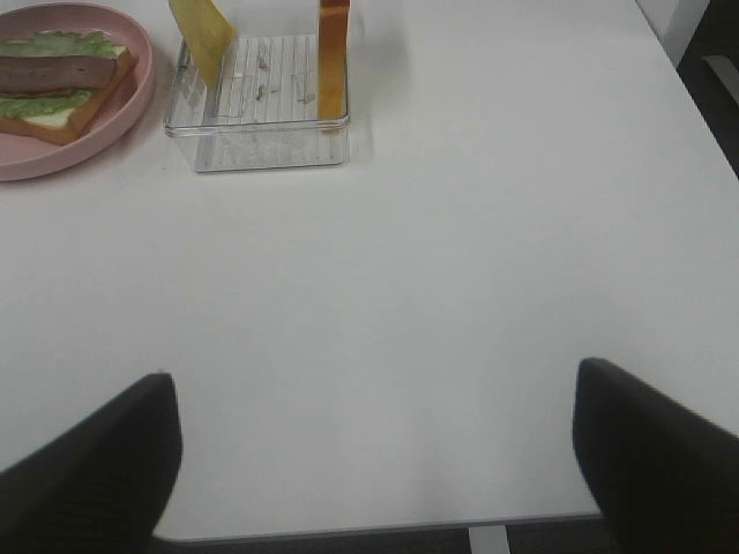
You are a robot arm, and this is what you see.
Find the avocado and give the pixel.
No avocado in view, so I can't say.

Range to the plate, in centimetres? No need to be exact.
43 cm

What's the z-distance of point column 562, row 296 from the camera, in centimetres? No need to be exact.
37 cm

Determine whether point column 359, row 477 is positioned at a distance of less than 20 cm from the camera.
no

